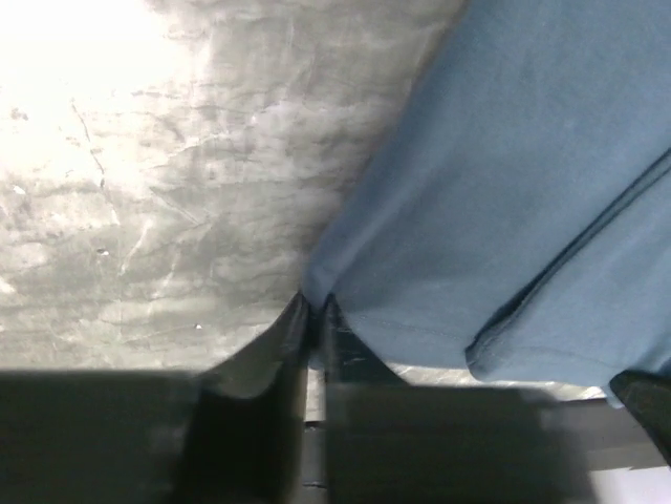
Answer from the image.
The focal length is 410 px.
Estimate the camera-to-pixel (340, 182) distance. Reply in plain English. From where the picture was taken, pixel (340, 182) is about 120 mm away.
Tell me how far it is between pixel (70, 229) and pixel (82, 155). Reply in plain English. The vector from pixel (70, 229) to pixel (82, 155) has a length of 25 mm.
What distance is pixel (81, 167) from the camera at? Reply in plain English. Seen from the camera, pixel (81, 167) lies at a depth of 104 mm.
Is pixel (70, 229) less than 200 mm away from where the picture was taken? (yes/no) yes
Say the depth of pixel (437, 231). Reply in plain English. The distance between the lens and pixel (437, 231) is 134 mm.
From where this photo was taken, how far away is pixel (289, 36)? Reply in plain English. The depth of pixel (289, 36) is 92 mm.
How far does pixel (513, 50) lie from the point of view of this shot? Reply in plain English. The z-distance from the camera to pixel (513, 50) is 98 mm.
